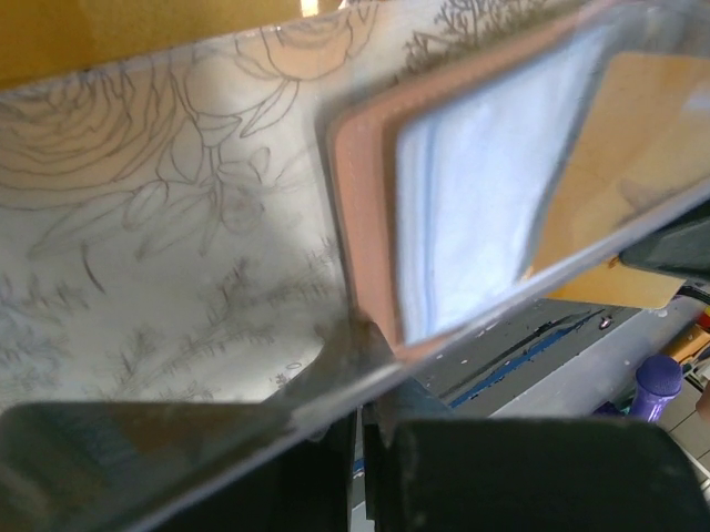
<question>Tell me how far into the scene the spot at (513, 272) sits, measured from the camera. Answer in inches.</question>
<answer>Roughly 6.5 inches.</answer>
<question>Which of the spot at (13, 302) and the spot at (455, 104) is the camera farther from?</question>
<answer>The spot at (455, 104).</answer>
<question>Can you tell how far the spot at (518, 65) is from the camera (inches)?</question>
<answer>Roughly 4.2 inches.</answer>
